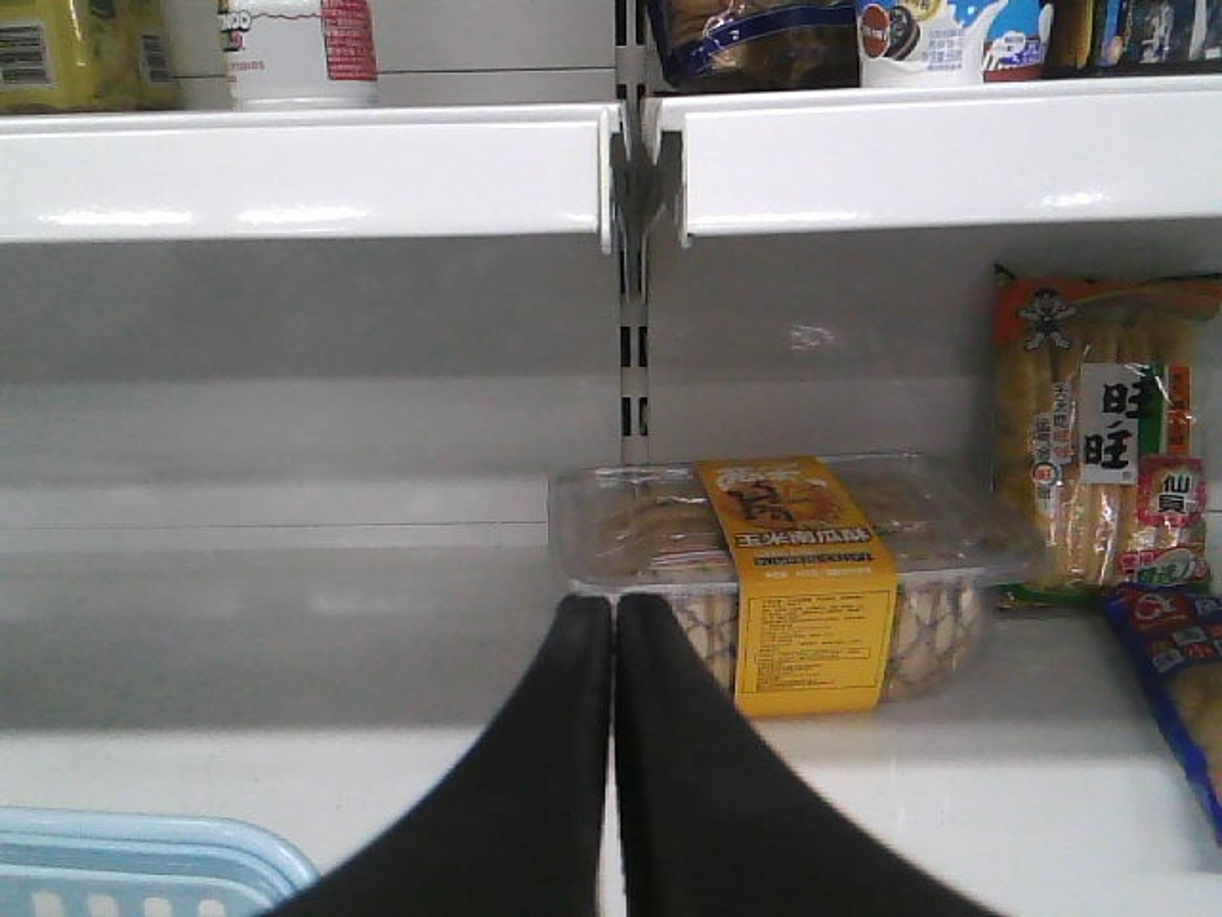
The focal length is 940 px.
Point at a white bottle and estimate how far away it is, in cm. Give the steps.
Pixel: (296, 46)
Edges: (225, 55), (375, 52)
Size in pixels = √((375 − 225)² + (55 − 52)²) = 150 px
Actual size ≈ 5.1 cm
Depth = focal length × actual size ÷ size in pixels = 940 × 5.1 ÷ 150 = 32.0 cm
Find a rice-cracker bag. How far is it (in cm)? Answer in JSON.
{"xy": [1108, 461], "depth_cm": 55.1}
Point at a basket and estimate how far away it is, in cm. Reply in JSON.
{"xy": [134, 856], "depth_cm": 28.2}
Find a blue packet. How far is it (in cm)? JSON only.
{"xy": [1175, 677], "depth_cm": 45.4}
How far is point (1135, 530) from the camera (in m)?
0.551
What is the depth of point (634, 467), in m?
0.567
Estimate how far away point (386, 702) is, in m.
0.506
